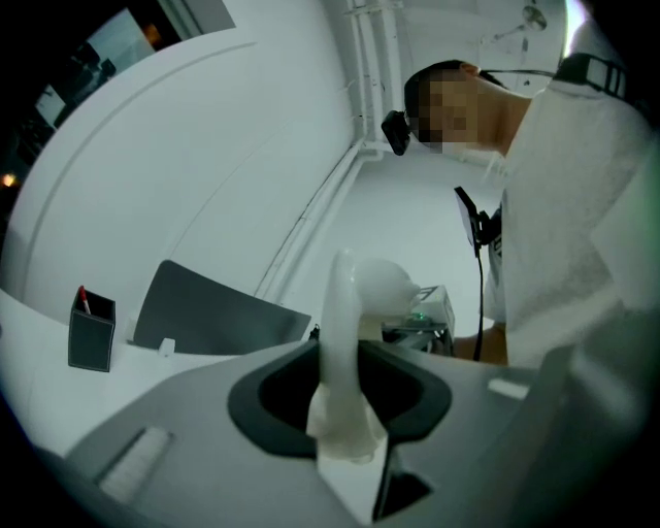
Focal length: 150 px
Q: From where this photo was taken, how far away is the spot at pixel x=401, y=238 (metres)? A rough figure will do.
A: 1.14m
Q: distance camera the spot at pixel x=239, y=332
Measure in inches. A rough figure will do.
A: 19in
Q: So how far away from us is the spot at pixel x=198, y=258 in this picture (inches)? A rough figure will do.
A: 20in
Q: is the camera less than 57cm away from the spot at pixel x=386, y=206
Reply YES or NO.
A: NO
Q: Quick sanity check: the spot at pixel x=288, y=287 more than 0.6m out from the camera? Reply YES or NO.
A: YES
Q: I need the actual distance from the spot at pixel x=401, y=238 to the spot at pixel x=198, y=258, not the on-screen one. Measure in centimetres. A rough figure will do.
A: 125cm
